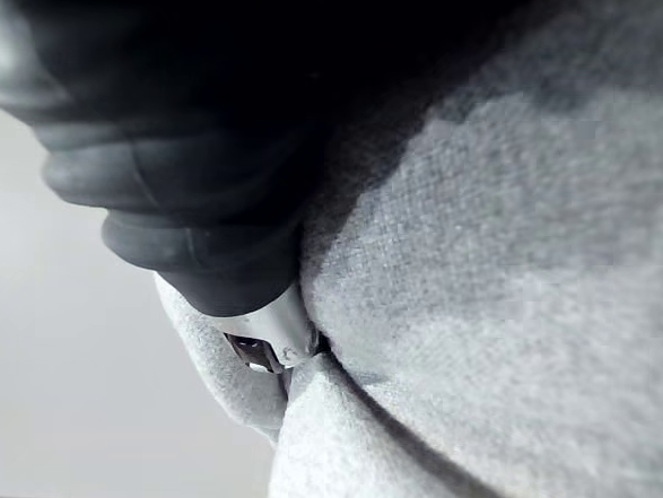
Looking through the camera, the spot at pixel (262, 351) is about 85 mm away.
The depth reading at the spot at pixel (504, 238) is 42 mm.
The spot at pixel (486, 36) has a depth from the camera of 41 mm.
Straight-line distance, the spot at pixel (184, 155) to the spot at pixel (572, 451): 67 mm.
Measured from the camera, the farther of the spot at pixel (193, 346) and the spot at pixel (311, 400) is the spot at pixel (193, 346).
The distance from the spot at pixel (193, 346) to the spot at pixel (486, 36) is 98 mm.
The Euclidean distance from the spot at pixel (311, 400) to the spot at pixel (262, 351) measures 18 mm.
